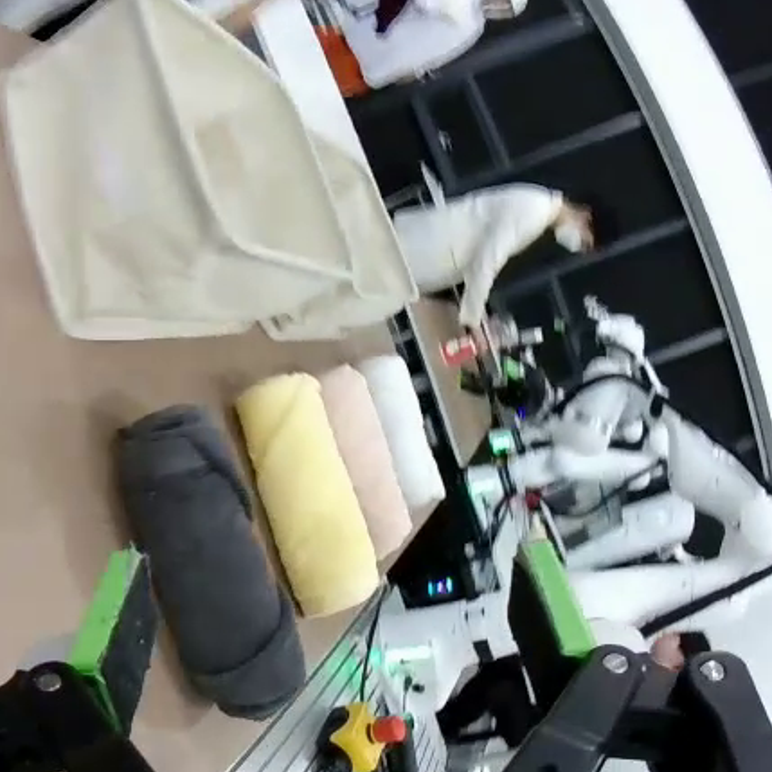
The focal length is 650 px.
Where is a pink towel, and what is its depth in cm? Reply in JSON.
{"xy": [350, 407], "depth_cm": 70.2}
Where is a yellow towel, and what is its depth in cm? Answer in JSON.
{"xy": [321, 537], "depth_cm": 54.6}
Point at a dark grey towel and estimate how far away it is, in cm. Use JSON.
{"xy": [225, 609], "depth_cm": 37.9}
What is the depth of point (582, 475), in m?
2.115
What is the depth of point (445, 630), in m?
1.015
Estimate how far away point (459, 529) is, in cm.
211.2
